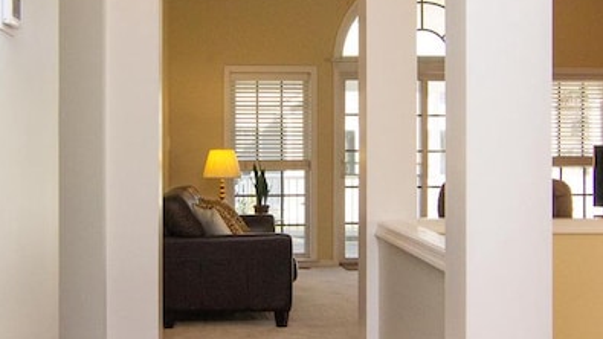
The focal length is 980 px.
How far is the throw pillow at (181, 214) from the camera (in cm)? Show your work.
Opposite edges: (183, 190), (183, 238)
True span ≈ 32.1 cm
Span in pixels = 238 − 190 = 48 px
Depth = focal length × true span ÷ span in pixels = 980 × 32.1 ÷ 48 = 655.4 cm
